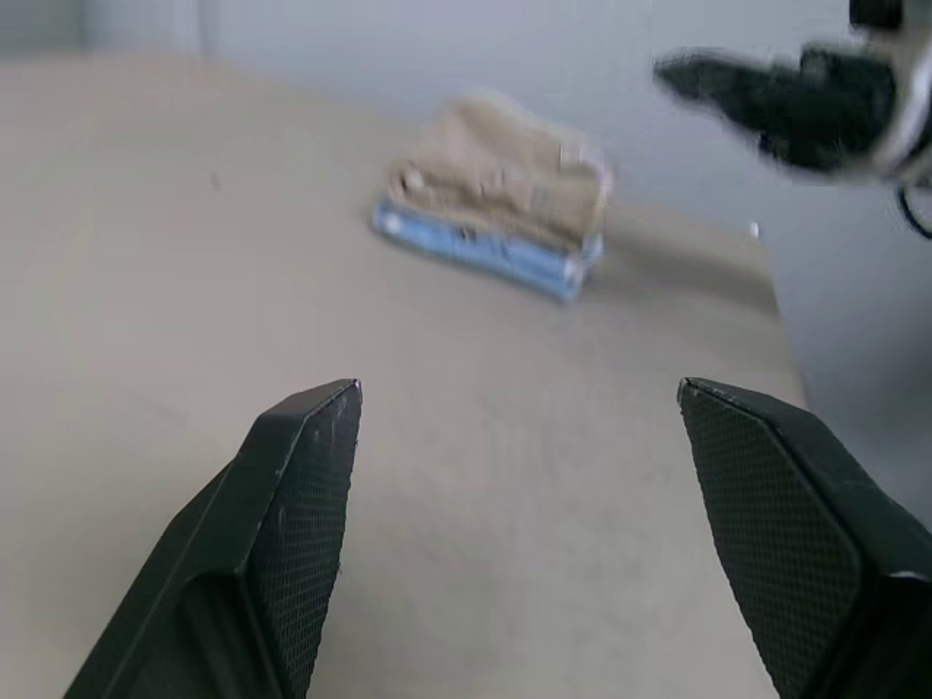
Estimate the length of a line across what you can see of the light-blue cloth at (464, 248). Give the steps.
Actual size ~ 15.3 cm
Endpoints: (383, 234), (588, 270)
Apparent size = sqrt((588 - 383)**2 + (270 - 234)**2) = 208 px
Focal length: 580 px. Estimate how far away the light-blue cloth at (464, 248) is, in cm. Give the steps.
Depth = focal length * actual size / apparent size = 580 * 15.3 / 208 = 42.7 cm
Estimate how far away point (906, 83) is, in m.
0.268
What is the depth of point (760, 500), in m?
0.076
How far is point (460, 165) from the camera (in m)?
0.388
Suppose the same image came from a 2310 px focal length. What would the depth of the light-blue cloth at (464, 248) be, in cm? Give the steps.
Depth = focal length * actual size / apparent size = 2310 * 15.3 / 208 = 169.9 cm
